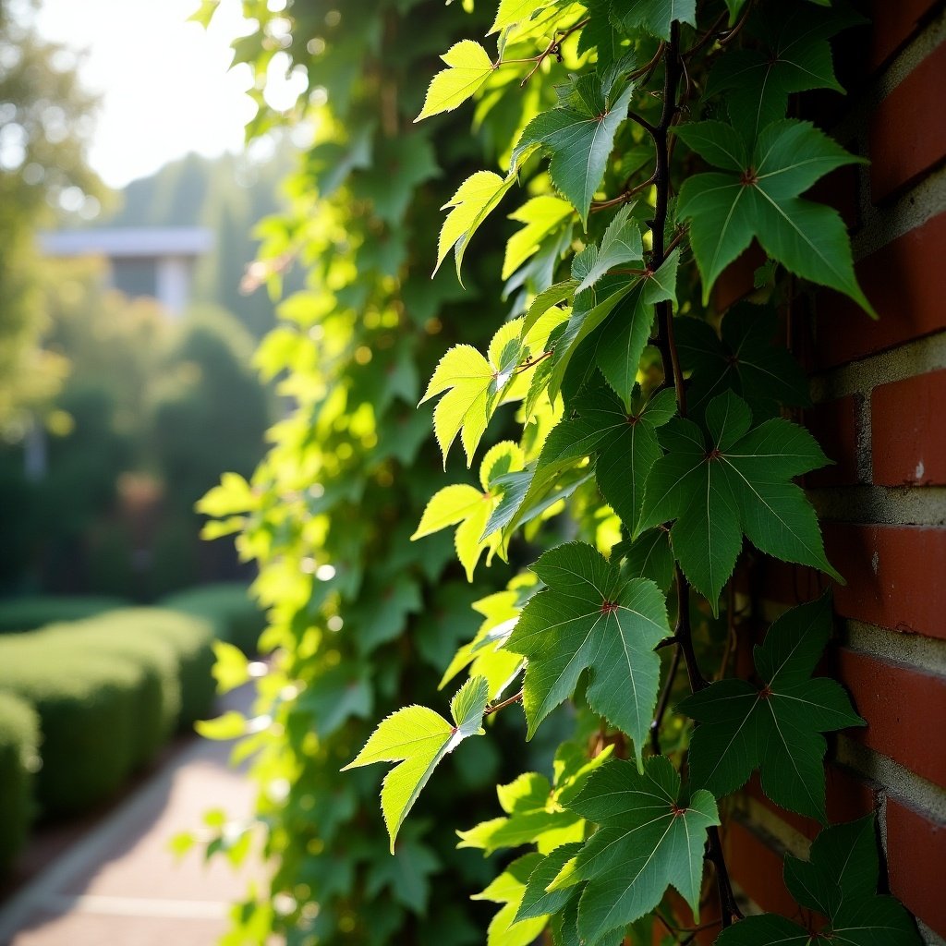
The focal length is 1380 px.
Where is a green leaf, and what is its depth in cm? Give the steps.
Pixel: (773, 717)
Endpoints: (720, 796), (828, 596)
Span in pixels = √((828 - 720)² + (796 - 596)²) = 227 px
Real span ≈ 13.3 cm
Depth = focal length · real span / span in pixels = 1380 · 13.3 / 227 = 80.9 cm
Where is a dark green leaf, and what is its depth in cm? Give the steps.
Pixel: (591, 640)
Endpoints: (563, 546), (638, 763)
Span in pixels = √((638 - 563)² + (763 - 546)²) = 230 px
Real span ≈ 12.8 cm
Depth = focal length · real span / span in pixels = 1380 · 12.8 / 230 = 76.8 cm
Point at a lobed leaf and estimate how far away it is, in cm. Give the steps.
Pixel: (419, 747)
Endpoints: (382, 810), (481, 677)
Span in pixels = √((481 - 382)² + (810 - 677)²) = 166 px
Real span ≈ 9.8 cm
Depth = focal length · real span / span in pixels = 1380 · 9.8 / 166 = 81.5 cm
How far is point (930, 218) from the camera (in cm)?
71.7
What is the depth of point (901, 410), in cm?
75.1
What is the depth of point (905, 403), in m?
0.746
